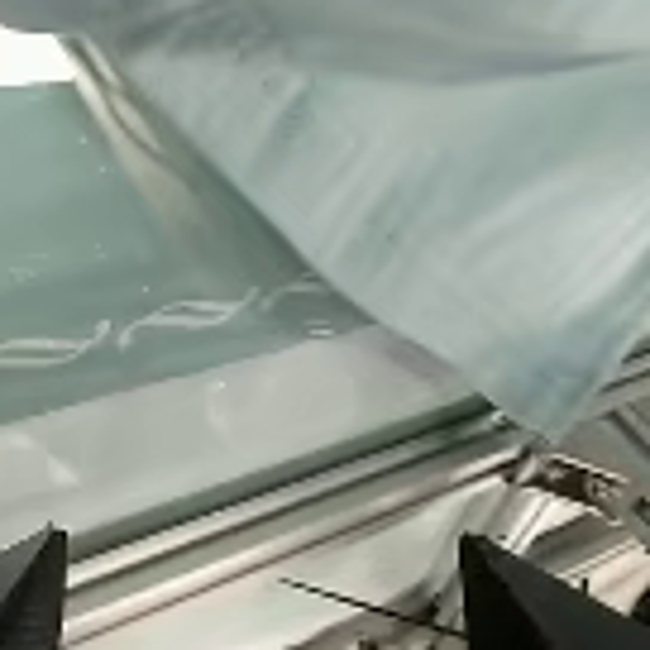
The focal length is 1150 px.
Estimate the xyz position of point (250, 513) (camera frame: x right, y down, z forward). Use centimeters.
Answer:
(-2.1, 5.3, 31.8)

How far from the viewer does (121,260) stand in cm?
21.7

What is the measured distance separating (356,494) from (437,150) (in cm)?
13.4

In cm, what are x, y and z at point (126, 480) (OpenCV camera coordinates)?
(-4.7, 3.7, 27.1)

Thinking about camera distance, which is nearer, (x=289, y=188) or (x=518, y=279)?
(x=289, y=188)

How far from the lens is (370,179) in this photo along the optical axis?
0.804 feet

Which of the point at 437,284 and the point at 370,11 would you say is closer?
the point at 370,11

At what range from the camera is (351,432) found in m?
0.322

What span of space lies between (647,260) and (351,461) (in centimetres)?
11.1

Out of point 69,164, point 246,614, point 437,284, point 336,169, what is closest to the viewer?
point 69,164

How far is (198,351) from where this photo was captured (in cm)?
25.1

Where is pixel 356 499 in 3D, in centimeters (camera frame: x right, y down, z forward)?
(1.0, 5.4, 35.3)

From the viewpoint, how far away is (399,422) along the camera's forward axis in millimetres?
336

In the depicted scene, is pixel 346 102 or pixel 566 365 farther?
pixel 566 365

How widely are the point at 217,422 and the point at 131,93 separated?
0.107 metres

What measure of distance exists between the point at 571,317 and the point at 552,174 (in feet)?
0.248

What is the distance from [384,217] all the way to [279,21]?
6.8cm

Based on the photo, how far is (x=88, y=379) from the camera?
23.5 cm

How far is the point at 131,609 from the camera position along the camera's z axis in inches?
12.45

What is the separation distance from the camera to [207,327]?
0.247 meters

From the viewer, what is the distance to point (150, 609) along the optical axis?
0.323 meters

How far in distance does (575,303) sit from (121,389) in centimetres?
15.9

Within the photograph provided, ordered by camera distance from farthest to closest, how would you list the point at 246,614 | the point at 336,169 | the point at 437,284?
the point at 246,614, the point at 437,284, the point at 336,169
